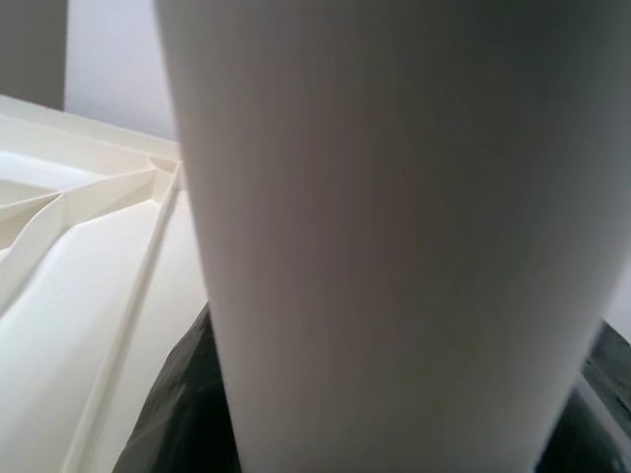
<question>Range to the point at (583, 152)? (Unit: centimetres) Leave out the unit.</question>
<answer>4.6</answer>
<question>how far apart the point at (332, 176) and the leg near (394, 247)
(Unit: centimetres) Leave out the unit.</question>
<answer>1.2</answer>
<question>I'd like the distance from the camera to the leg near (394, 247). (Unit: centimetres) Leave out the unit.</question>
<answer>4.9</answer>
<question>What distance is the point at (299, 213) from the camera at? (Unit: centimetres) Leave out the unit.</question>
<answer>5.0</answer>
